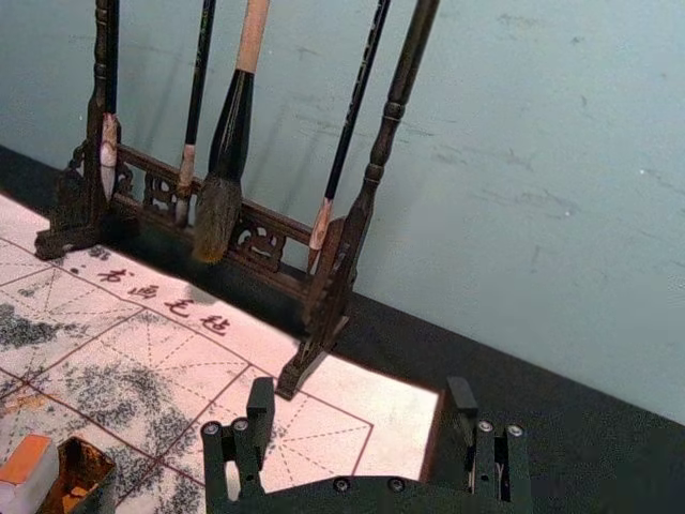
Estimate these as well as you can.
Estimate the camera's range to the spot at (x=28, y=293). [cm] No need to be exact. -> 32
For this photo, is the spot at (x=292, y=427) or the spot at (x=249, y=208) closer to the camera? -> spot at (x=292, y=427)
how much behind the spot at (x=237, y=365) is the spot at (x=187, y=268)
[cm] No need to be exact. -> 10
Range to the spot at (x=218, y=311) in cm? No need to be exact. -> 36
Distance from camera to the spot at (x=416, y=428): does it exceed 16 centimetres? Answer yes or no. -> Yes
